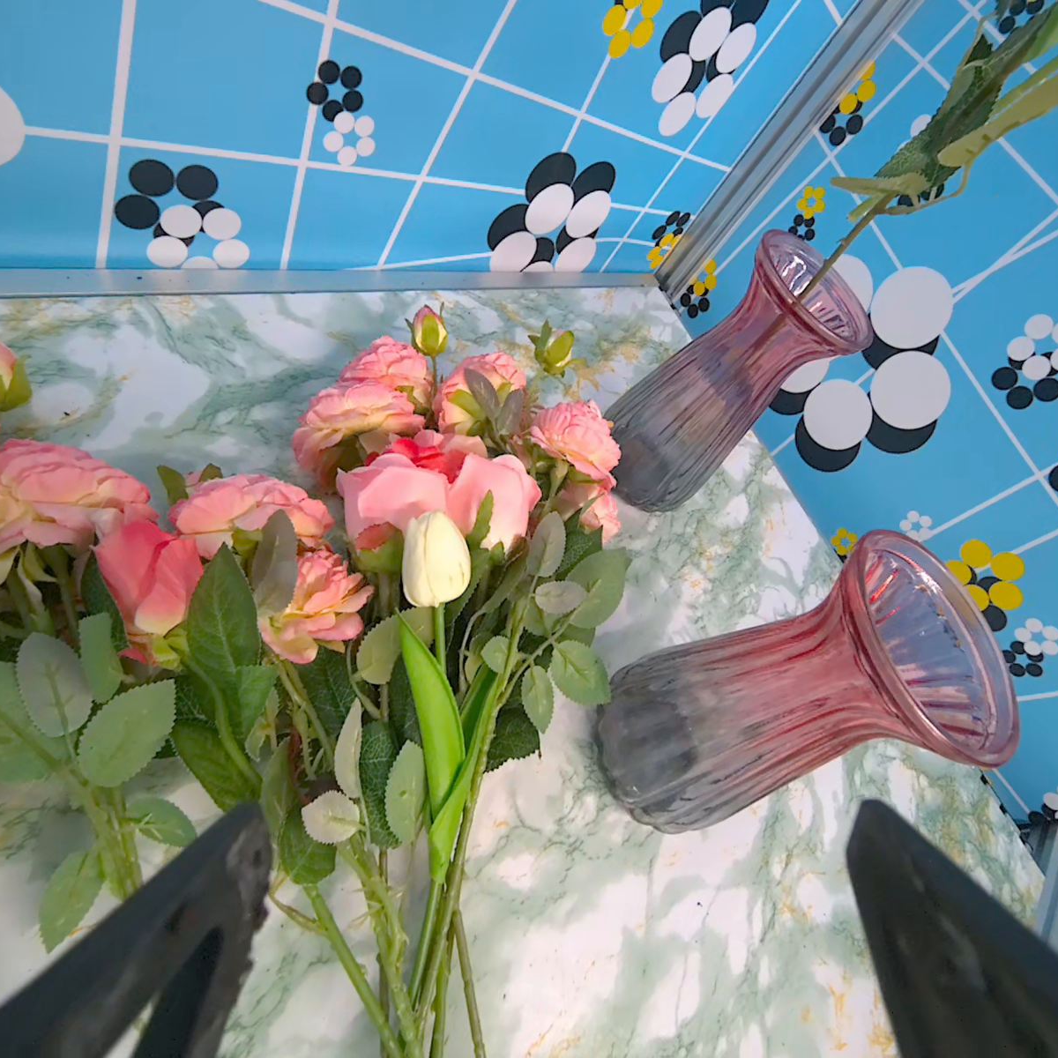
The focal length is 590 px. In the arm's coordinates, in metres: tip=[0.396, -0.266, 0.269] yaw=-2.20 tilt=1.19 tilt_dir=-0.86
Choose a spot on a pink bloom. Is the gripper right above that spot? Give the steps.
Pink bloom: pixel (316, 622)
Going straight down, the gripper lands at: (272, 935)
Error right in the picture ≈ -0.019 m (as if seen from straight overhead; perspective puts the point's pixel right of the landing spot)
Error up in the picture ≈ 0.117 m
Picture right, in the arm's axes = (cos(yaw), sin(yaw)) = (cos(-2.20), sin(-2.20)) = (-0.589, -0.808)
Picture up, in the arm's axes = (-sin(yaw), cos(yaw)) = (0.808, -0.589)
Move = error right × picture right + error up × picture up = -0.019 × (-0.589, -0.808) + 0.117 × (0.808, -0.589) = (0.106, -0.054) m
Target = tip + move = (0.396, -0.266) + (0.106, -0.054) = (0.502, -0.320) m
Distance to move = √(0.106² + (-0.054)²) = 0.119 m
Lined up (within 0.02 m)? 0.119 ≥ 0.02, so no
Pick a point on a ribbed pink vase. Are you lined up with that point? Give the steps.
Ribbed pink vase: pixel (727, 714)
Going straight down, the gripper lands at: (272, 935)
Error right in the picture ≈ 0.181 m
Error up in the picture ≈ 0.087 m
Picture right, in the arm's axes = (cos(yaw), sin(yaw)) = (cos(-2.20), sin(-2.20)) = (-0.589, -0.808)
Picture up, in the arm's axes = (-sin(yaw), cos(yaw)) = (0.808, -0.589)
Move = error right × picture right + error up × picture up = 0.181 × (-0.589, -0.808) + 0.087 × (0.808, -0.589) = (-0.036, -0.197) m
Target = tip + move = (0.396, -0.266) + (-0.036, -0.197) = (0.360, -0.463) m
Distance to move = √((-0.036)² + (-0.197)²) = 0.200 m
Lined up (within 0.02 m)? 0.200 ≥ 0.02, so no
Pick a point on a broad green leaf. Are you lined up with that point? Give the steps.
Broad green leaf: pixel (122, 736)
Going straight down, the gripper lands at: (272, 935)
Error right in the picture ≈ -0.082 m
Error up in the picture ≈ 0.059 m
Picture right, in the arm's axes = (cos(yaw), sin(yaw)) = (cos(-2.20), sin(-2.20)) = (-0.589, -0.808)
Picture up, in the arm's axes = (-sin(yaw), cos(yaw)) = (0.808, -0.589)
Move = error right × picture right + error up × picture up = -0.082 × (-0.589, -0.808) + 0.059 × (0.808, -0.589) = (0.096, 0.032) m
Target = tip + move = (0.396, -0.266) + (0.096, 0.032) = (0.492, -0.234) m
Distance to move = √(0.096² + 0.032²) = 0.101 m
Lined up (within 0.02 m)? 0.101 ≥ 0.02, so no
